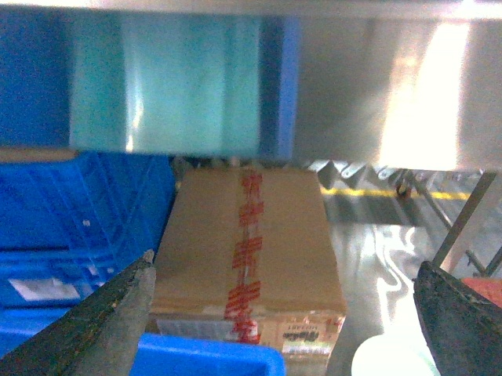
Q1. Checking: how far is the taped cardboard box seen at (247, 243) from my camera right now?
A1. I'd estimate 684mm.

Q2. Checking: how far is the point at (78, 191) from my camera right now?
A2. I'd estimate 411mm.

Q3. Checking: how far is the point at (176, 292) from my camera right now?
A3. I'd estimate 590mm.

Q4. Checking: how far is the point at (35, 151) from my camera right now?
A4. I'd estimate 404mm.

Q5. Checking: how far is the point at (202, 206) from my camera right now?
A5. I'd estimate 773mm.

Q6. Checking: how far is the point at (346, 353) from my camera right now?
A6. I'd estimate 678mm.

